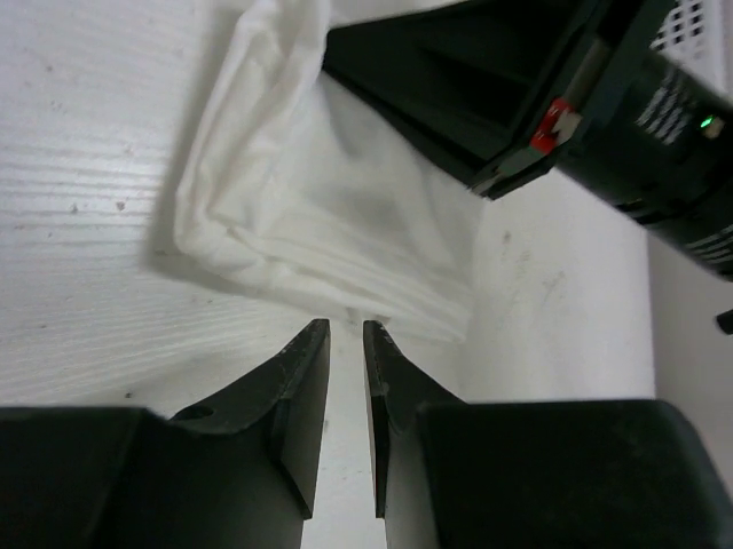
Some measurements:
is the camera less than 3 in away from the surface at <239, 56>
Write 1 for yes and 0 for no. 0
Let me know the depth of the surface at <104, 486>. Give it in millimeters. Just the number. 30
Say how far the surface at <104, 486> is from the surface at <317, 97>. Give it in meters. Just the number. 0.201
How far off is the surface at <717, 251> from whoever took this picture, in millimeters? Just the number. 183
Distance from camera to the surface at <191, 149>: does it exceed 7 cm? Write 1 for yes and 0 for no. 1
